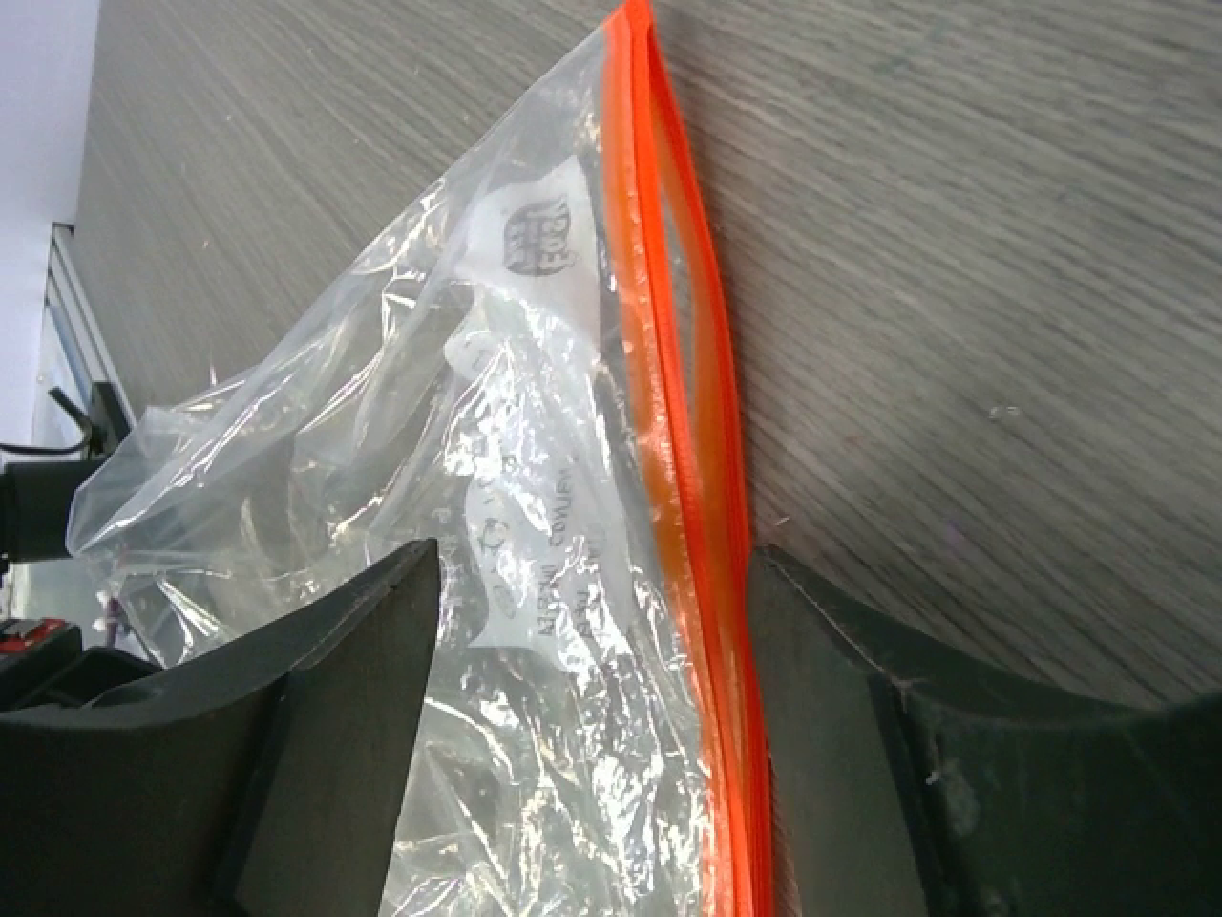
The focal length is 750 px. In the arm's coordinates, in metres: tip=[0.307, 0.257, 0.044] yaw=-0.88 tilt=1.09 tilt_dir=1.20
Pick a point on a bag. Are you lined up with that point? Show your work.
Bag: pixel (485, 392)
Where the gripper would land if it went straight down: (657, 549)
Offset right in the picture ≈ -0.061 m
Offset up in the picture ≈ 0.039 m
Picture right, in the arm's axes = (cos(yaw), sin(yaw)) = (cos(-0.88), sin(-0.88)) = (0.637, -0.771)
Picture up, in the arm's axes = (-sin(yaw), cos(yaw)) = (0.771, 0.637)
Move = offset right · picture right + offset up · picture up = -0.061 · (0.637, -0.771) + 0.039 · (0.771, 0.637) = (-0.009, 0.072) m
Target = tip + move = (0.307, 0.257) + (-0.009, 0.072) = (0.298, 0.329) m
Length of the move = √((-0.009)² + 0.072²) = 0.073 m
Lined up (within 0.02 m)? 0.073 ≥ 0.02, so no
